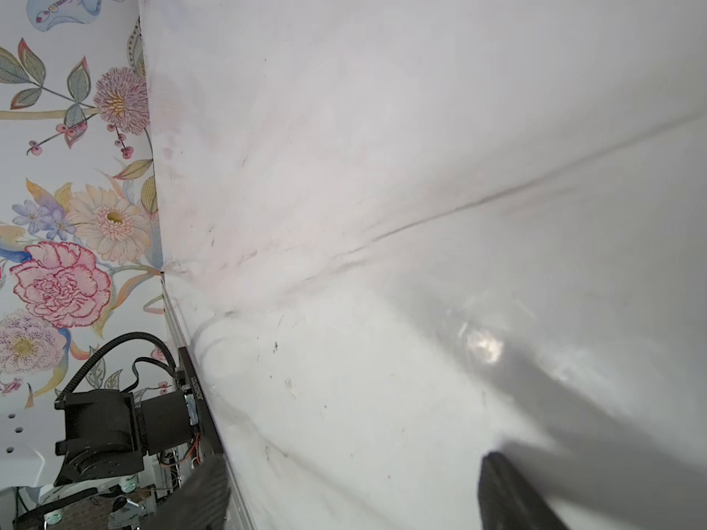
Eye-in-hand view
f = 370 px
Is the camera more than 52 mm away from the point at (540,156)? Reply YES or NO. YES.
Is the camera more than 500 mm away from the point at (215,355)? Reply YES or NO. NO.
Is the camera more than 100 mm away from the point at (294,497)? Reply YES or NO. YES.
Is the camera more than 380 mm away from the point at (320,394)? Reply YES or NO. NO.
Is the camera more than 470 mm away from the point at (239,255)? Reply YES or NO. NO.
Is the camera more than 50 mm away from the point at (658,361)? Reply YES or NO. YES.
For this image, determine the depth of the point at (703,387). In mm, please. Leave out the unit. 61
